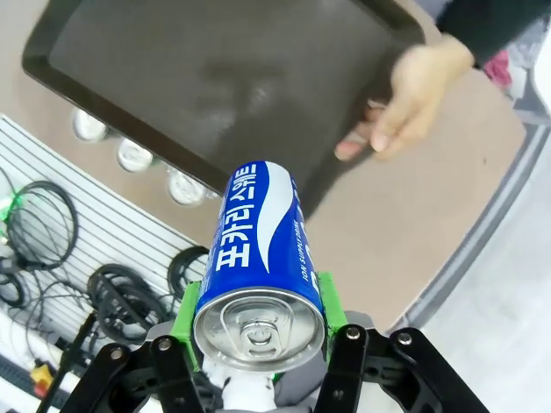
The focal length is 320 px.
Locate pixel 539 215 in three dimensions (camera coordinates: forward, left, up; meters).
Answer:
(1.354, -1.478, -0.039)

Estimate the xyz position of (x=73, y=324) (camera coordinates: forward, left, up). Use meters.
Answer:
(0.749, 0.586, -0.339)

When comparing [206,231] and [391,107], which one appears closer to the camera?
[391,107]

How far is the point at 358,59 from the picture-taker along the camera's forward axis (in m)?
0.329

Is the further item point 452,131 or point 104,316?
point 104,316

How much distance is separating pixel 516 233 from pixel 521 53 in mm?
1043

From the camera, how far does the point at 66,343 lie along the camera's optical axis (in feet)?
2.468

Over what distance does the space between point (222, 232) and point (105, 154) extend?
454mm

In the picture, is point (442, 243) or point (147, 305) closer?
point (442, 243)

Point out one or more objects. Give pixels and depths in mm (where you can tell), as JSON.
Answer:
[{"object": "tray", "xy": [216, 74]}, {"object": "blue can", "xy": [260, 249], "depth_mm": 131}]

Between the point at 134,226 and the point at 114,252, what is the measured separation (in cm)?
9.3

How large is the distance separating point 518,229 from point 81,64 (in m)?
2.016

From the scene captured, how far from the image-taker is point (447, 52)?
0.836 ft

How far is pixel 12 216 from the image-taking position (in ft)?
2.053

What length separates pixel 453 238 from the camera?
24.12 inches

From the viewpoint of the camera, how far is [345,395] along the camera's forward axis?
3.08 inches

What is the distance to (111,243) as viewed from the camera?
70.1 cm

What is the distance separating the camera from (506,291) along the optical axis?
1324 millimetres
